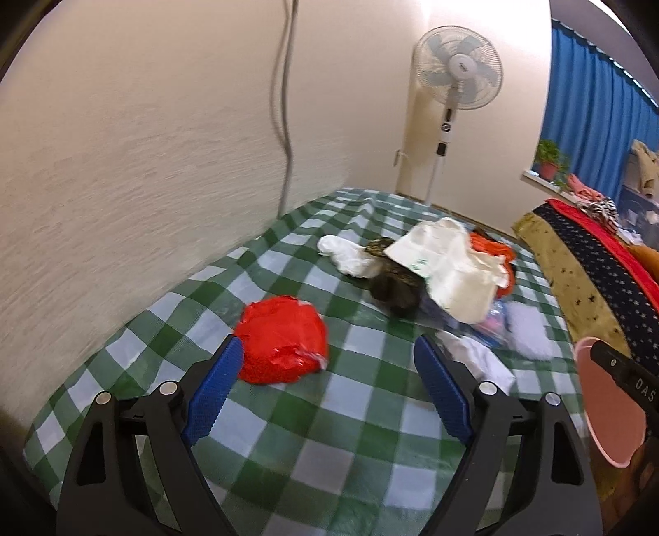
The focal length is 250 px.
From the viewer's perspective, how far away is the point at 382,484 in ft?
0.378

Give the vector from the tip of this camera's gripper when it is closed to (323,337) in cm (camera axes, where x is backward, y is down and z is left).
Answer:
(-6.6, 1.9, 0.5)

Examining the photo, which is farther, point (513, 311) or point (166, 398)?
point (513, 311)

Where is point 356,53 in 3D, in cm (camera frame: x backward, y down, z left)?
(-37.3, -43.6, -5.4)

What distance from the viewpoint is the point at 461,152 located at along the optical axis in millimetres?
1227

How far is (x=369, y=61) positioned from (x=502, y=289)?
0.564 meters

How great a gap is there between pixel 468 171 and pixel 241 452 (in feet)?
5.269

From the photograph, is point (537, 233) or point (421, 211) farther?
point (537, 233)

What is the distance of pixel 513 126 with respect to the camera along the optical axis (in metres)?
1.000

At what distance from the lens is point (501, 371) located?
0.564ft

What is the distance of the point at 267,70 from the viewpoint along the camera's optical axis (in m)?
0.218

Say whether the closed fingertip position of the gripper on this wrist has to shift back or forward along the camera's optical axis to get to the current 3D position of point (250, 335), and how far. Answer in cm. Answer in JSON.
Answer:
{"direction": "forward", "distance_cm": 4.5}

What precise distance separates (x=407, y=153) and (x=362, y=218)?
1.214 meters

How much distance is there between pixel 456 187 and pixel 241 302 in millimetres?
1513

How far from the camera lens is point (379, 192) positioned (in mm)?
552

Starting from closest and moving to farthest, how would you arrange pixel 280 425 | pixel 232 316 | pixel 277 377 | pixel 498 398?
1. pixel 498 398
2. pixel 280 425
3. pixel 277 377
4. pixel 232 316

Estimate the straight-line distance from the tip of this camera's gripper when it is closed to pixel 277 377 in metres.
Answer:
0.065

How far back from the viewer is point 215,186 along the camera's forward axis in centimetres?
23.6

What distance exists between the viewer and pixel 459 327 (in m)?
0.243

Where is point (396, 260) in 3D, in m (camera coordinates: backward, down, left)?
(-0.249, -0.008, -0.068)

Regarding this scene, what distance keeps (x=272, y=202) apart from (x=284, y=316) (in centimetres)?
20.9

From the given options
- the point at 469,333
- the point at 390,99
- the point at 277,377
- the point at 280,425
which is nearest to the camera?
the point at 280,425

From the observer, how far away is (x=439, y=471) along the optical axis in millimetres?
121

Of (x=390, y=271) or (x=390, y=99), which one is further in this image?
(x=390, y=99)

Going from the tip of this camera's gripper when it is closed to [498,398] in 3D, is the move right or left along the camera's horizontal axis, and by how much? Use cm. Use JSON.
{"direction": "right", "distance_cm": 5.4}

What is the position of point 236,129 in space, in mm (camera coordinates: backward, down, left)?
(-227, -148, 98)

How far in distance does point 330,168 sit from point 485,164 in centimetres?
123.4
